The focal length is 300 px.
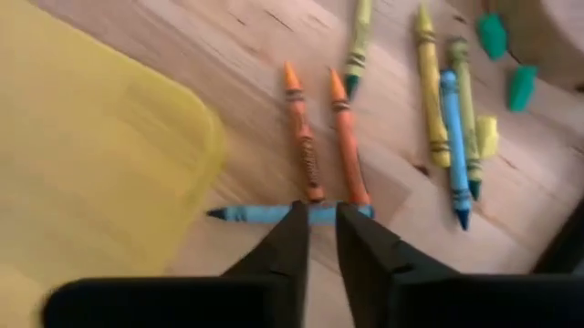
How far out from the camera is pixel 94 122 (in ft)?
0.54

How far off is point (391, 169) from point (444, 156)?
30 millimetres

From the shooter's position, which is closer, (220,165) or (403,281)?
(403,281)

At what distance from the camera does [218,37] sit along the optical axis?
16.6 centimetres

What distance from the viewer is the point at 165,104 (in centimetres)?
16.6

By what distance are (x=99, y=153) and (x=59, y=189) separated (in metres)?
0.03

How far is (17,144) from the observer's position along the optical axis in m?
0.16

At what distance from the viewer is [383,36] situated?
16.8 centimetres

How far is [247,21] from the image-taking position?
0.17m

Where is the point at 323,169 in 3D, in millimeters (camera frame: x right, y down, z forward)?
(15, 3, 170)

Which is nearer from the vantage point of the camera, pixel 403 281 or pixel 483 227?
pixel 403 281

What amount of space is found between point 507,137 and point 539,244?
0.07m

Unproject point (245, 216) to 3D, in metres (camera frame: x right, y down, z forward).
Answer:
(-0.030, 0.030, 0.166)

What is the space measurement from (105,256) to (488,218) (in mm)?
223

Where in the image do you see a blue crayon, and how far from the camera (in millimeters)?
(265, 214), 166 millimeters

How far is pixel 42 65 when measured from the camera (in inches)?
6.40

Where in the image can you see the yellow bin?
(83, 173)

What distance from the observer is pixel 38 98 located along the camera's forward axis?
16.3cm
